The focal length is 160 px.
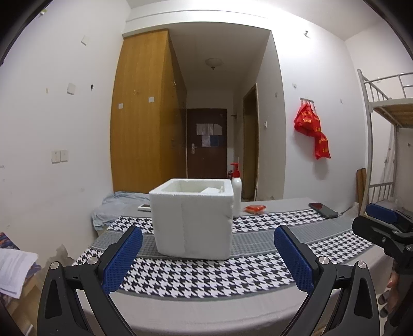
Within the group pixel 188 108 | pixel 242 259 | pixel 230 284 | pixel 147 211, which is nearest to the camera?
pixel 230 284

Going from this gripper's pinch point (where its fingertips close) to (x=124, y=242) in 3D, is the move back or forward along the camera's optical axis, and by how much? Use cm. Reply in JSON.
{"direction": "back", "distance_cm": 4.6}

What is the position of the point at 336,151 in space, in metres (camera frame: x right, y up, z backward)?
(1.580, 0.354, -1.456)

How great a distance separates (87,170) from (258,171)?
2171 millimetres

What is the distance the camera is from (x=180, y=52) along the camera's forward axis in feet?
6.174

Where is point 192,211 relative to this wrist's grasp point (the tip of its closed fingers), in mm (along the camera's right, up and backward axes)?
(-31, -29, -187)

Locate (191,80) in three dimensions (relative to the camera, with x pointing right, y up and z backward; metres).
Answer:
(-0.367, 2.225, -3.054)

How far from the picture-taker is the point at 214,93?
3761 millimetres

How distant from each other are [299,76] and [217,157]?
2963mm

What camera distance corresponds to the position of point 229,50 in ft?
5.951

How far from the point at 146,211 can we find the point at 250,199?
265.7 cm

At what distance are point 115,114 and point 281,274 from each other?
6.129 feet

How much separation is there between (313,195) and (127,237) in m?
1.936

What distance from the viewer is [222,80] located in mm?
3069

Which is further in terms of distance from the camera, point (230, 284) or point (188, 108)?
point (188, 108)

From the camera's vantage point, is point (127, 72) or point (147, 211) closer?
point (147, 211)

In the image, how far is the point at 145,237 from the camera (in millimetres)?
432

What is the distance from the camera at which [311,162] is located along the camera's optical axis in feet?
4.831

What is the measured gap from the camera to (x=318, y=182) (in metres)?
1.517

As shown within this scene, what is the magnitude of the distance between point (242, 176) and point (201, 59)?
234.9 centimetres

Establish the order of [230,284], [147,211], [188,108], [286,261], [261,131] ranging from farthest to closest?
[188,108], [261,131], [147,211], [230,284], [286,261]

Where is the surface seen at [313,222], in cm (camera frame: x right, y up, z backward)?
(39.0, -15.7, -47.6)

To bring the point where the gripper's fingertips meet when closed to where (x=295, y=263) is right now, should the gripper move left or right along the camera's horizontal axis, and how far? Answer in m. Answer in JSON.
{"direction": "right", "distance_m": 0.052}

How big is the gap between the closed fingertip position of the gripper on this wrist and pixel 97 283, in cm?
9.8

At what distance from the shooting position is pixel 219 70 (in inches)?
101.05

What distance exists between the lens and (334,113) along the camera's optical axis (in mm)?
1369

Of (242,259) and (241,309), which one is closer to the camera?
(241,309)
